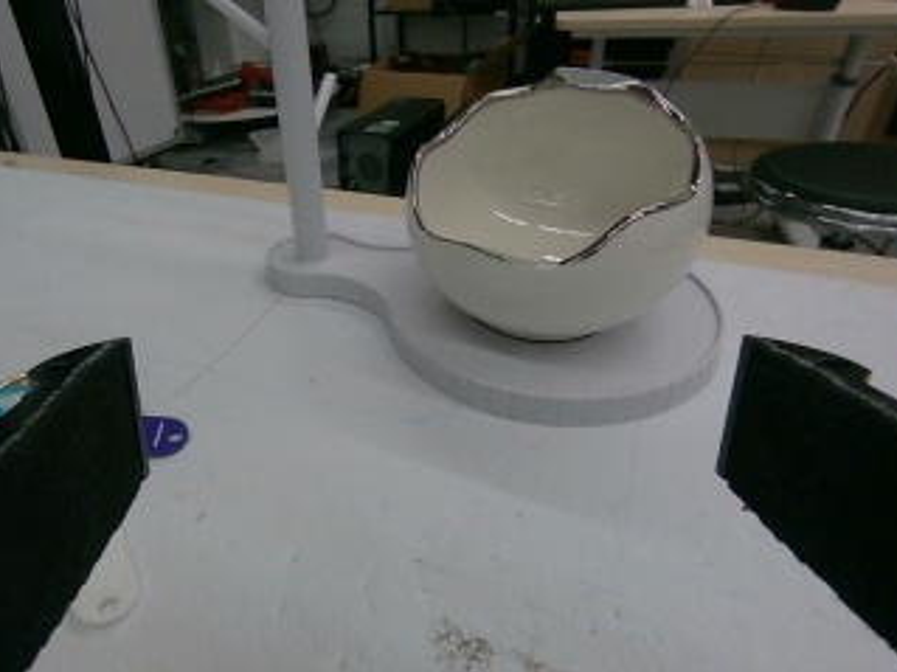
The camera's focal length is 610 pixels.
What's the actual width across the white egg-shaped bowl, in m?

about 0.12 meters

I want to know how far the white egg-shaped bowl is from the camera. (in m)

about 0.32 meters

